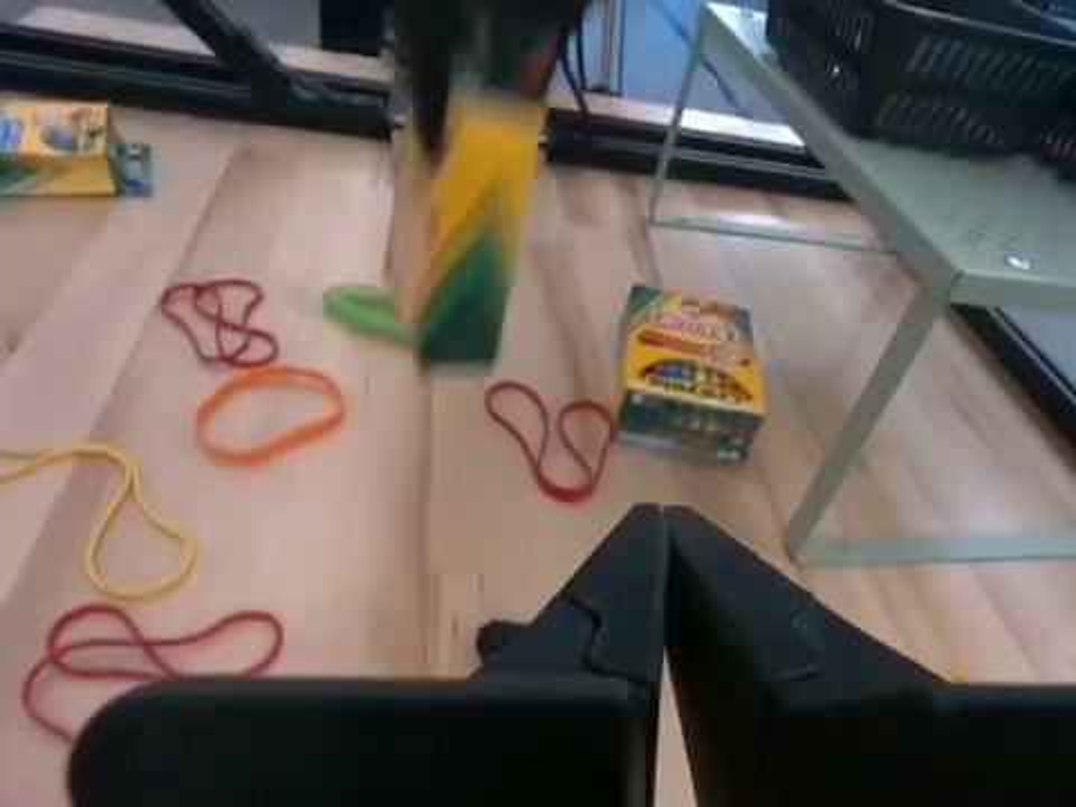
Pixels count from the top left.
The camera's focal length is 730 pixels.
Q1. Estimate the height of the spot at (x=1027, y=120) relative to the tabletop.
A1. 6.9 inches

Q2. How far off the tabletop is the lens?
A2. 9.7 inches

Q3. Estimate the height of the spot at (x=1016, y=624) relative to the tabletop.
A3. 0.0 inches

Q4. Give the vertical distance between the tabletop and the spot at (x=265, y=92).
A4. 0.9 inches

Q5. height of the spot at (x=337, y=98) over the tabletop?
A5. 0.9 inches

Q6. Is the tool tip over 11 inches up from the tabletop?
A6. no

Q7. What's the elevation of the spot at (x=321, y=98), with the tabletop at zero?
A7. 0.9 inches

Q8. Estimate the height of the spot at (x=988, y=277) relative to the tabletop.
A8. 5.9 inches

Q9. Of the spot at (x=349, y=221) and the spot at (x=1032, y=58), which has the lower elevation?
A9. the spot at (x=349, y=221)

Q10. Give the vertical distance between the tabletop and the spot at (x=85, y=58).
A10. 0.6 inches

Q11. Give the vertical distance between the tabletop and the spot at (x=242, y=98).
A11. 0.6 inches

